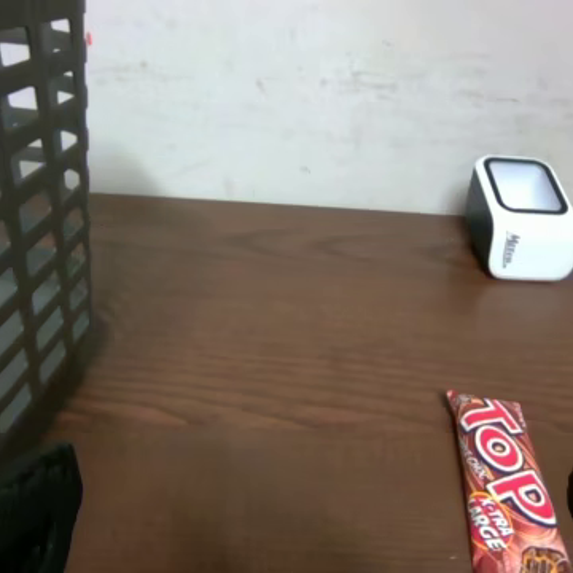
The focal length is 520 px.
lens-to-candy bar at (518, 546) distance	250 mm
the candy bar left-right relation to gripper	right
